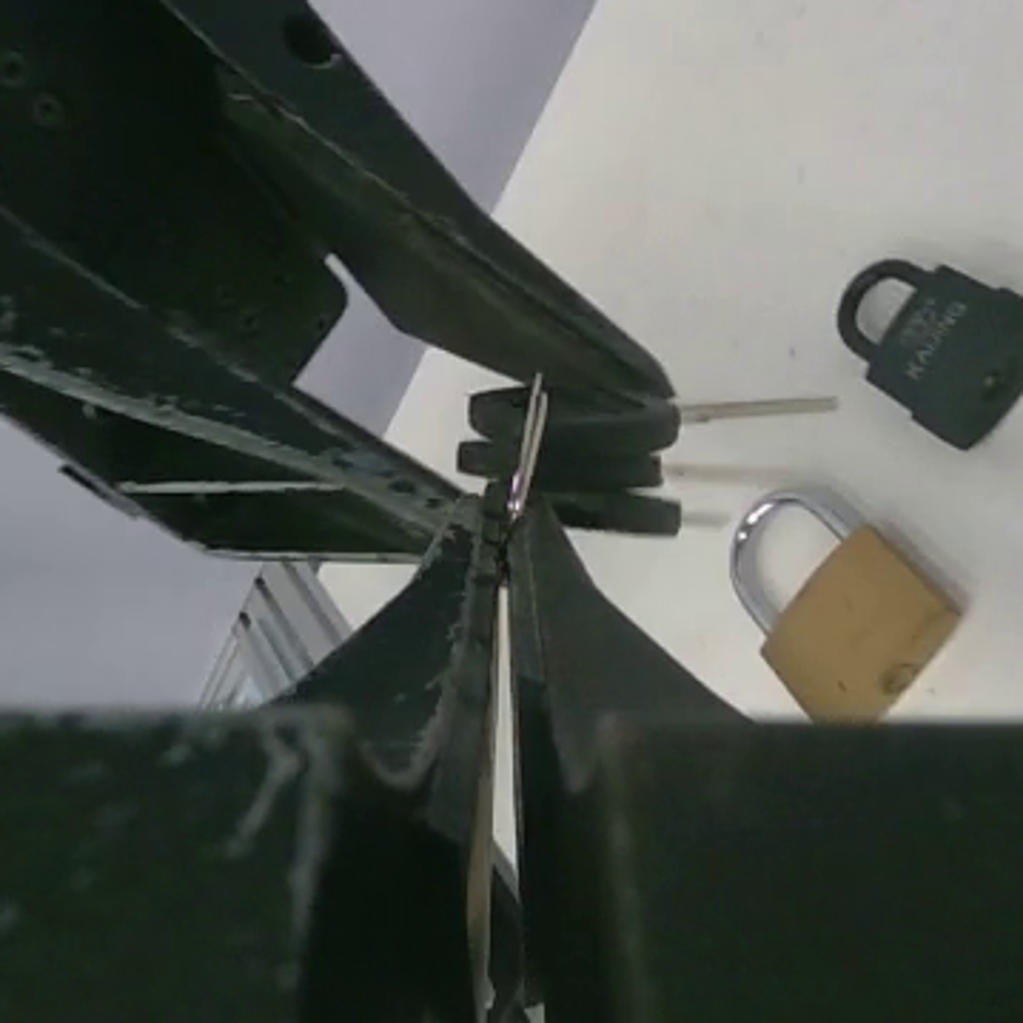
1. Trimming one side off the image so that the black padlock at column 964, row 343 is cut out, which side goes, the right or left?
right
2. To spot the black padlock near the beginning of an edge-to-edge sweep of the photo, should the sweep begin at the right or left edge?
right
